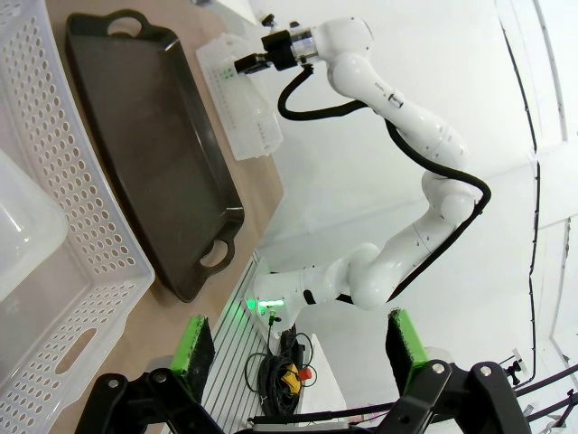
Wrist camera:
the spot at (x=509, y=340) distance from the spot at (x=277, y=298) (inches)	86.2
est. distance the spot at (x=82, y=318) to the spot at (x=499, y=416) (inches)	11.2
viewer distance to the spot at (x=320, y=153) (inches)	67.4
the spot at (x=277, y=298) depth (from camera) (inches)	38.6
